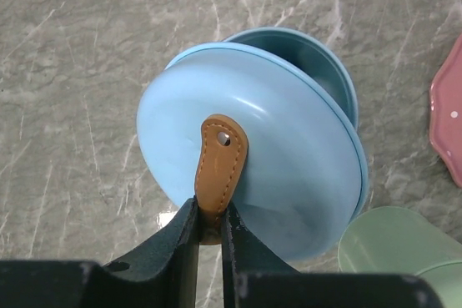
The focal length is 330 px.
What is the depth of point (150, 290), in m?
0.05
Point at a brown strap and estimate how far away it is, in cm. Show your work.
Pixel: (223, 148)
Opposite edges: (196, 177), (237, 182)
Apparent span = sqrt((237 - 196)^2 + (182 - 177)^2) = 41 px
Physical span: about 1.6 cm
Distance = focal length * physical span / apparent span = 330 * 1.6 / 41 = 12.9 cm
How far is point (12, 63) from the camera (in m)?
0.39
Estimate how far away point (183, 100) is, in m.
0.12
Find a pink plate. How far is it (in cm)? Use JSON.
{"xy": [461, 136], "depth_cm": 31.6}
